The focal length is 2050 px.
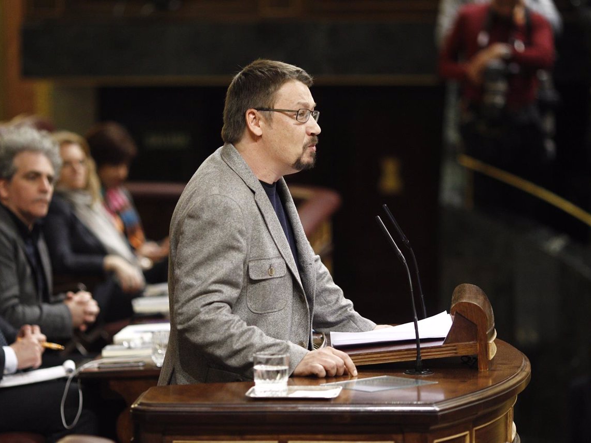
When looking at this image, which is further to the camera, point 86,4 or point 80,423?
point 86,4

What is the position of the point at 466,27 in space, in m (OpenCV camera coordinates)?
(1.12, -1.28, 13.48)

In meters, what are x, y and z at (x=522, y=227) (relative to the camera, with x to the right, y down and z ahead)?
(1.62, 0.04, 14.64)

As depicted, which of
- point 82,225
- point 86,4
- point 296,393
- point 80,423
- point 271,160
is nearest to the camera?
point 296,393

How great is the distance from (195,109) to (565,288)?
26.2ft

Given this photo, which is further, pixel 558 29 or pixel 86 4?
pixel 86 4

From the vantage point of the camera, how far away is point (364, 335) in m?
5.45

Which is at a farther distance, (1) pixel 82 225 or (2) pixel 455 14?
(2) pixel 455 14

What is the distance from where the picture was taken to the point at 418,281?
518 cm

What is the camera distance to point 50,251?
10.4m

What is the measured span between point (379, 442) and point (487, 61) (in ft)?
26.9

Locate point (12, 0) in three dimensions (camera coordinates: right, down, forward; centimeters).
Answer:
(-278, -217, 2012)

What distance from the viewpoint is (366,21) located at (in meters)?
18.5

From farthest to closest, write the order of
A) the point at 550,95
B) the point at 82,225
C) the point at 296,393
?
the point at 550,95 > the point at 82,225 > the point at 296,393

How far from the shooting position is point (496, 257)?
1513cm

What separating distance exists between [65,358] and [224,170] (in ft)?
9.02

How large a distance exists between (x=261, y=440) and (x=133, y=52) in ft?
47.3

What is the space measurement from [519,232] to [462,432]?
9.78 metres

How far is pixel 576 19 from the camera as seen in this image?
18038 millimetres

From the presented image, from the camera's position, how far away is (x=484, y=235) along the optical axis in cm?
1534

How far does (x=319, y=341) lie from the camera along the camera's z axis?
18.9ft

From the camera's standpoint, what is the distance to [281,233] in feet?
17.9

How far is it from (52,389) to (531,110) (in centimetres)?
681
